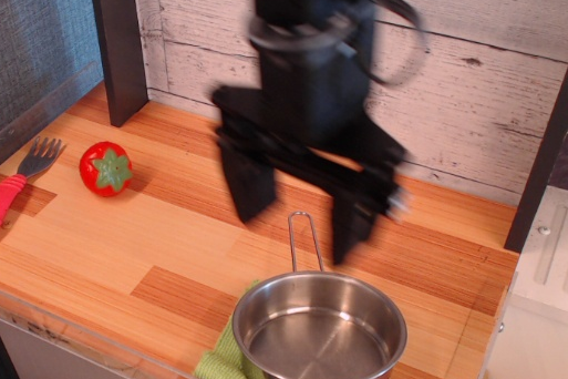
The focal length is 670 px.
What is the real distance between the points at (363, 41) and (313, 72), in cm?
3.4
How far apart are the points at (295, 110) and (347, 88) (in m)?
0.03
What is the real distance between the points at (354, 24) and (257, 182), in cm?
9.6
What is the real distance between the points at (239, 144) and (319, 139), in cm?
4.7
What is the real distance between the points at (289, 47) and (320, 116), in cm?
3.7
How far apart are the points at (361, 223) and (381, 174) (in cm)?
2.2
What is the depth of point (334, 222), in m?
0.29
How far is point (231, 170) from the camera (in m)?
0.32
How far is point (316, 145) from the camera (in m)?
0.28
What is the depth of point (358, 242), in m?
0.29
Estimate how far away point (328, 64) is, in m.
0.26
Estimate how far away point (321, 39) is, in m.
0.25
